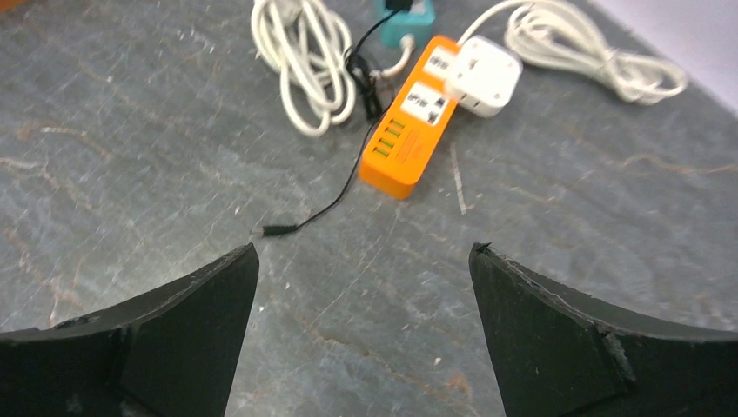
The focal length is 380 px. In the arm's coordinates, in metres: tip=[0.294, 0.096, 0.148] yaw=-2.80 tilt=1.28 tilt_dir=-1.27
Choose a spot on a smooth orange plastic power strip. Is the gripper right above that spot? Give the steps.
Smooth orange plastic power strip: at (400, 147)
Spot straight below the gripper: (336, 304)
Offset right in the picture ≈ 0.044 m
Offset up in the picture ≈ 0.119 m
Picture right, in the arm's axes = (cos(yaw), sin(yaw)) = (cos(-2.80), sin(-2.80)) = (-0.942, -0.335)
Picture up, in the arm's axes = (-sin(yaw), cos(yaw)) = (0.335, -0.942)
Move = offset right × picture right + offset up × picture up = 0.044 × (-0.942, -0.335) + 0.119 × (0.335, -0.942) = (-0.002, -0.127) m
Goal = tip + move = (0.294, 0.096) + (-0.002, -0.127) = (0.292, -0.031) m
Distance to move = √((-0.002)² + (-0.127)²) = 0.127 m
Lined up (within 0.02 m)? 0.127 ≥ 0.02, so no
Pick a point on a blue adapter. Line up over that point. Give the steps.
Blue adapter: at (411, 22)
Spot straight below the gripper: (336, 304)
Offset right in the picture ≈ 0.059 m
Offset up in the picture ≈ 0.259 m
Picture right, in the arm's axes = (cos(yaw), sin(yaw)) = (cos(-2.80), sin(-2.80)) = (-0.942, -0.335)
Picture up, in the arm's axes = (-sin(yaw), cos(yaw)) = (0.335, -0.942)
Move = offset right × picture right + offset up × picture up = 0.059 × (-0.942, -0.335) + 0.259 × (0.335, -0.942) = (0.031, -0.264) m
Goal = tip + move = (0.294, 0.096) + (0.031, -0.264) = (0.325, -0.168) m
Distance to move = √(0.031² + (-0.264)²) = 0.266 m
Lined up already (within 0.02 m)? 0.266 ≥ 0.02, so no
